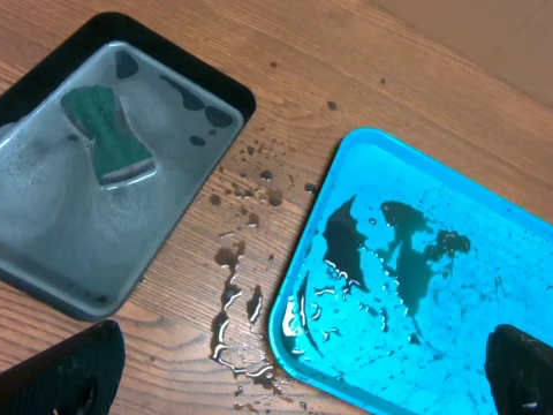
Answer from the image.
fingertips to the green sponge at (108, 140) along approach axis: 262 millimetres.
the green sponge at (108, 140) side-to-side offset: Left 179 millimetres.
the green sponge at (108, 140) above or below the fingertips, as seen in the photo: Above.
